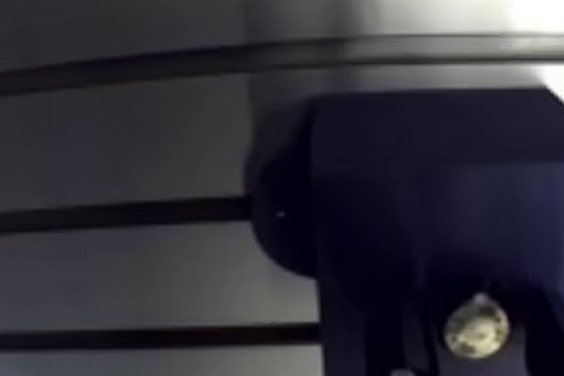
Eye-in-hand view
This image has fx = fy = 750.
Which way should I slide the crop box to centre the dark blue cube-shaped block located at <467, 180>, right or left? Right.
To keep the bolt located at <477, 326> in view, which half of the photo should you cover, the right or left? Left.
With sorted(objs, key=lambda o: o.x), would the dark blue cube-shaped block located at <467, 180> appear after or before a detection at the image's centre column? After.
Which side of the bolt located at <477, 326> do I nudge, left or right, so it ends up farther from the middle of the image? Left.
